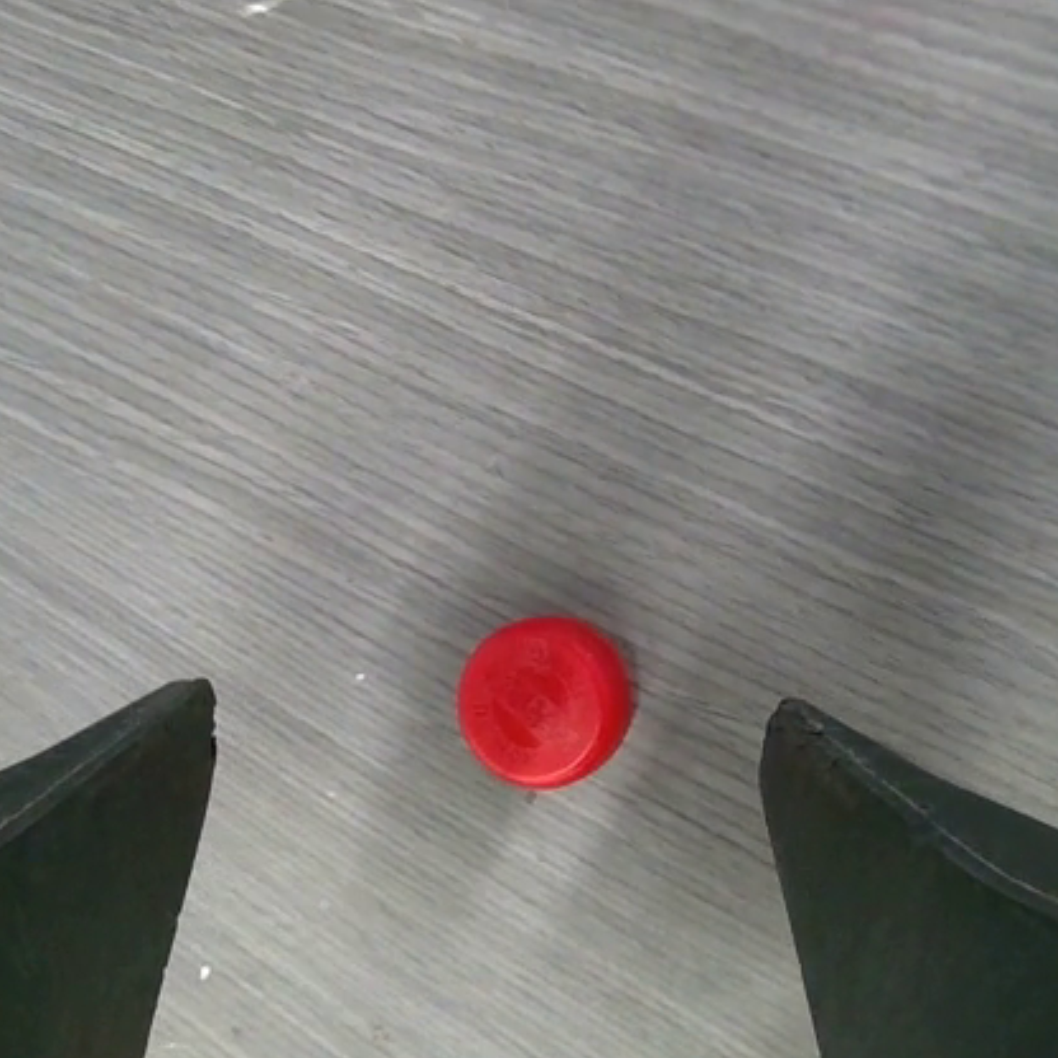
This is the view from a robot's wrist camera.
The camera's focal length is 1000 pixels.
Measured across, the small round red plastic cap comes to 1.3 inches.
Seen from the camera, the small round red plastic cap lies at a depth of 7.1 inches.
